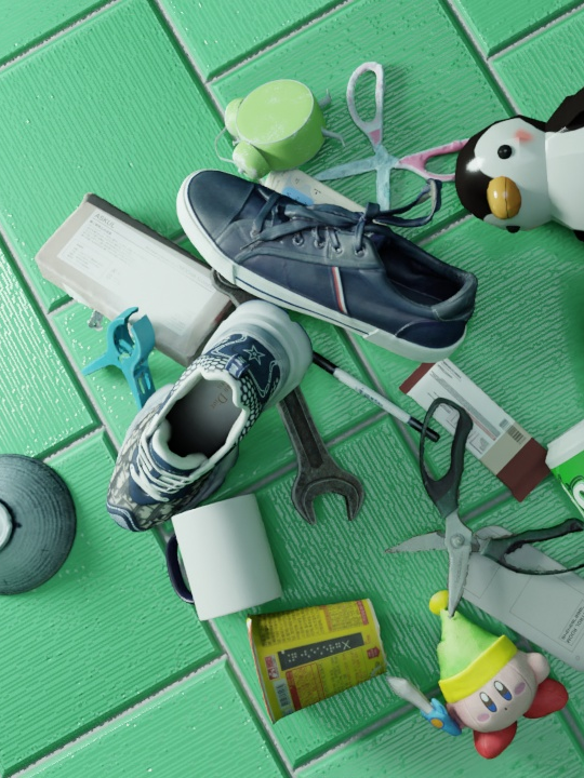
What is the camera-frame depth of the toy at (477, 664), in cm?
89.3
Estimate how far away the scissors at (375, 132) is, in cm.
96.5
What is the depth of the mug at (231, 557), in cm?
91.6
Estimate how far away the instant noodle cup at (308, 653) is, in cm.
89.3
